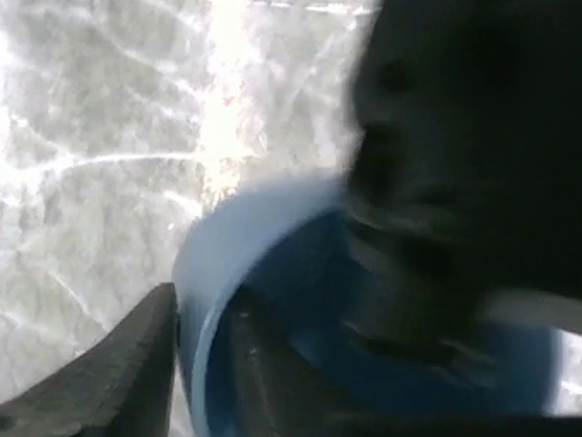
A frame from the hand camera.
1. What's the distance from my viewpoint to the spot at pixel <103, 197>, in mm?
Looks like 294 mm.
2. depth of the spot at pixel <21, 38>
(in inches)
That's 11.6 in.
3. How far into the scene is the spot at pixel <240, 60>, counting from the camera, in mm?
Around 321 mm.
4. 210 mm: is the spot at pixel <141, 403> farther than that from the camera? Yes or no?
No
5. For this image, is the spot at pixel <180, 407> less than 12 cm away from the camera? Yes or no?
No
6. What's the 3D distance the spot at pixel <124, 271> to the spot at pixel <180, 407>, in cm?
Estimated: 6.4 cm.
